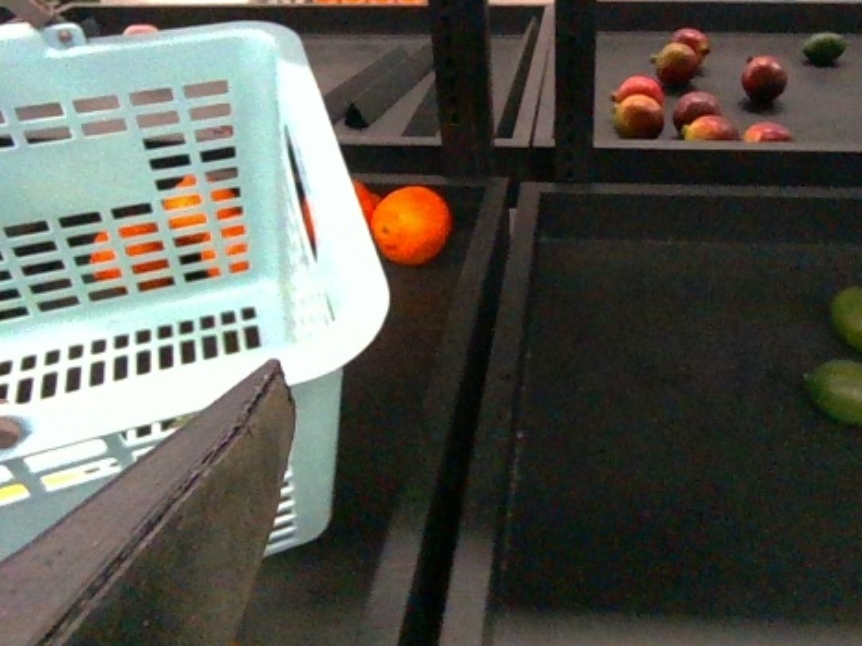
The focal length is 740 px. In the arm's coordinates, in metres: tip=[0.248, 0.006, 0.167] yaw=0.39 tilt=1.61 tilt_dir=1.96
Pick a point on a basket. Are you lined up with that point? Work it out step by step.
Basket: pixel (113, 226)
Where the gripper would land, going straight down: below the picture
Offset right in the picture ≈ -0.269 m
Offset up in the picture ≈ 0.328 m
Picture right, in the arm's axes = (cos(yaw), sin(yaw)) = (cos(0.39), sin(0.39)) = (0.925, 0.380)
Picture up, in the arm's axes = (-sin(yaw), cos(yaw)) = (-0.380, 0.925)
Move = offset right × picture right + offset up × picture up = -0.269 × (0.925, 0.380) + 0.328 × (-0.380, 0.925) = (-0.373, 0.201) m
Goal = tip + move = (0.248, 0.006) + (-0.373, 0.201) = (-0.125, 0.207) m
Length of the move = √((-0.373)² + 0.201²) = 0.424 m
Lined up (within 0.02 m)? 0.424 ≥ 0.02, so no
